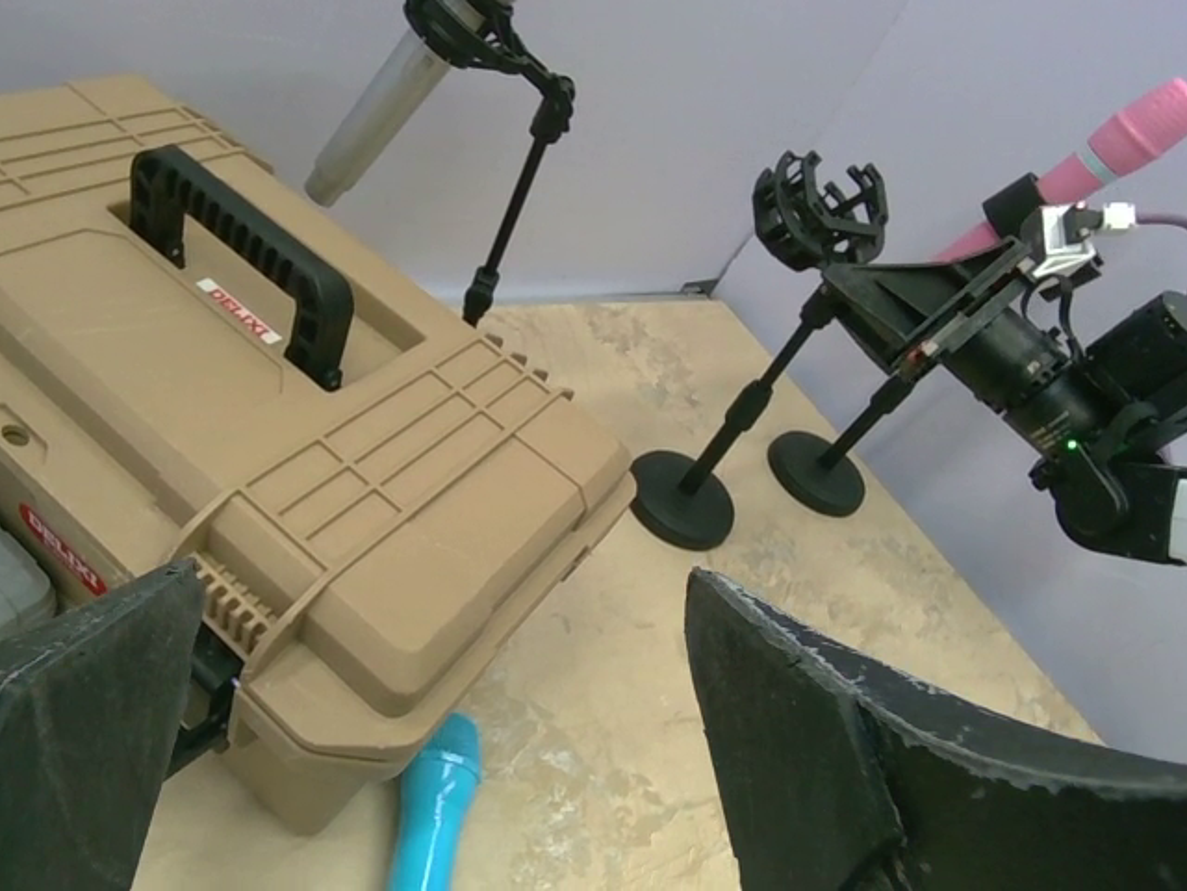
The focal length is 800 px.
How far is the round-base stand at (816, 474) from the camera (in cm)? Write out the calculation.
Real size ≈ 10.5 cm
Edge pixels: (780, 437), (853, 511)
Size in the image = sqrt((853 - 780)^2 + (511 - 437)^2) = 104 px
Distance = focal length * real size / size in the image = 800 * 10.5 / 104 = 80.8 cm
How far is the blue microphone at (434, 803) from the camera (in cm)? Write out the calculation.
Real size ≈ 3.9 cm
Edge pixels: (400, 799), (468, 807)
Size in the image = sqrt((468 - 400)^2 + (807 - 799)^2) = 68 px
Distance = focal length * real size / size in the image = 800 * 3.9 / 68 = 45.9 cm
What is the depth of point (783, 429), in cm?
88.9
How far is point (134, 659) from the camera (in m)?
0.116
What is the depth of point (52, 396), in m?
0.354
